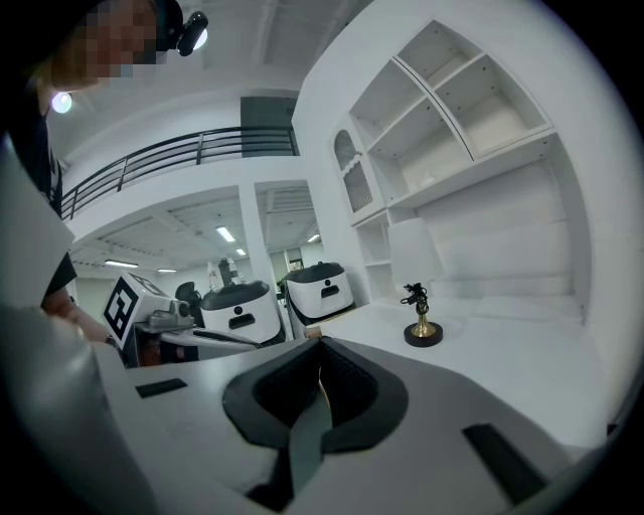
camera to the spot at pixel (217, 183) distance pls
Say it as you would aloud. Answer: one hundred sixty-six centimetres
Relative to the camera, is the spot at pixel (206, 231) farther off than the spot at pixel (380, 191)? Answer: yes
Which one's nearer, the spot at pixel (417, 165) or the spot at pixel (377, 258)? Answer: the spot at pixel (417, 165)
Would you say the spot at pixel (354, 272) or the spot at pixel (426, 204) is farther from the camera? Answer: the spot at pixel (354, 272)
how far is it the spot at pixel (377, 258) to the spot at pixel (426, 204)
Say it as you would aloud. Answer: forty-three centimetres
Taking depth into account, what's the distance between the spot at pixel (206, 231) and the spot at pixel (217, 183)? Say it as you would aloud. Answer: one hundred eighty-eight centimetres
